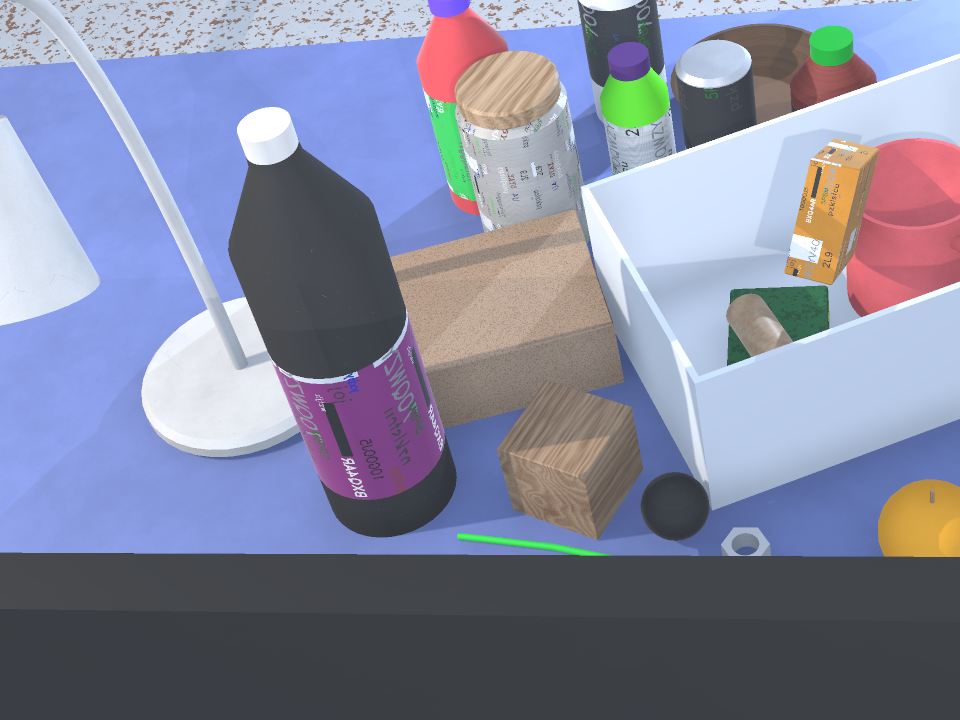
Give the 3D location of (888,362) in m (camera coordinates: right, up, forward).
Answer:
(0.248, -0.002, 0.987)

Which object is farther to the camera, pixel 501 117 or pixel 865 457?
pixel 501 117

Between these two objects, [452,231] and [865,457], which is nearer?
[865,457]

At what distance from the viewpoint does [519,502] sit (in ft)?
3.449

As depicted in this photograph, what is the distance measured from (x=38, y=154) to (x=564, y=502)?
67.2cm

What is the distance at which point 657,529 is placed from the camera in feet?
3.287

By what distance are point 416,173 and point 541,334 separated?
28.8cm

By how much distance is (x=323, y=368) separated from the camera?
952 mm

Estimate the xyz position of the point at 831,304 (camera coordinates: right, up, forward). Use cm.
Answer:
(24.5, 3.9, 113.2)

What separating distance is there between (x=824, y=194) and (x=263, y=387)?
16.67 inches

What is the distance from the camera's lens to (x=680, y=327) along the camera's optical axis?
3.755 feet

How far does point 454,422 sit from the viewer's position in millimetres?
1121

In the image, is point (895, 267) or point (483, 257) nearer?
point (895, 267)

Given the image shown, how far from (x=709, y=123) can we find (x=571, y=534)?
31.4cm

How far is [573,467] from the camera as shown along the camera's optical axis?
0.996m

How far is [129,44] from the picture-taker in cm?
288.0

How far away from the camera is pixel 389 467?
1020mm
